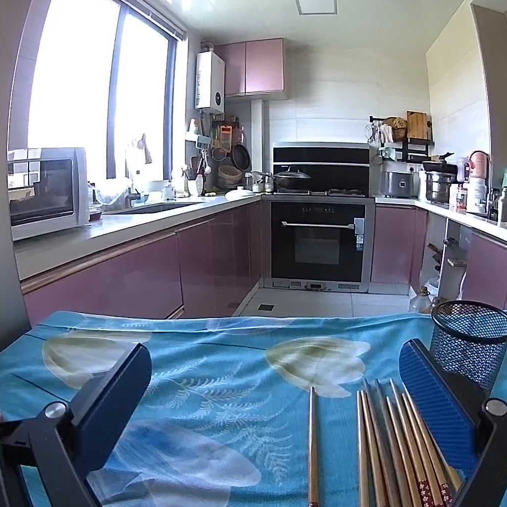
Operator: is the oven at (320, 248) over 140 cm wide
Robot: No.
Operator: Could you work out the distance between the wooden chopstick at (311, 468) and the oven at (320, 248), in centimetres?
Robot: 232.3
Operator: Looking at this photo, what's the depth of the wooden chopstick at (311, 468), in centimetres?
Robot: 20.1
